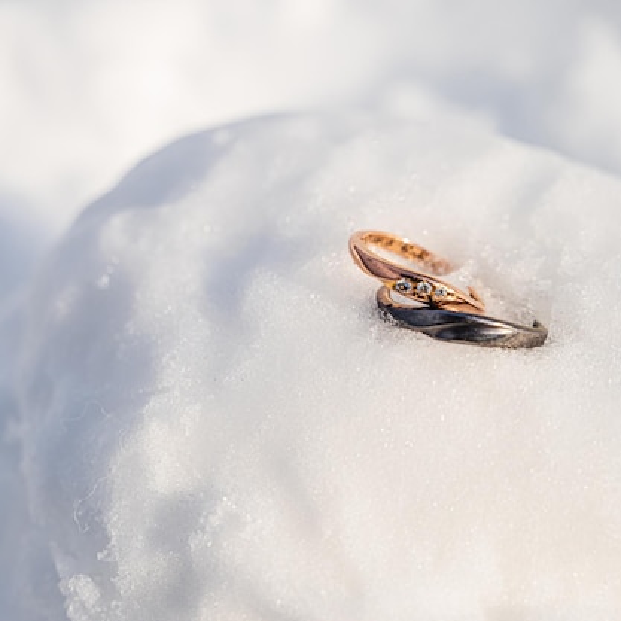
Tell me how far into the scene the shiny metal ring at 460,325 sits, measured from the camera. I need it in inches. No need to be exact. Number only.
6
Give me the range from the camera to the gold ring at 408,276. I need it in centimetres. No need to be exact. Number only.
16
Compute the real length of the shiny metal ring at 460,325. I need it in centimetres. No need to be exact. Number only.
2
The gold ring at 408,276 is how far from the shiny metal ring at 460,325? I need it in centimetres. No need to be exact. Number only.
1
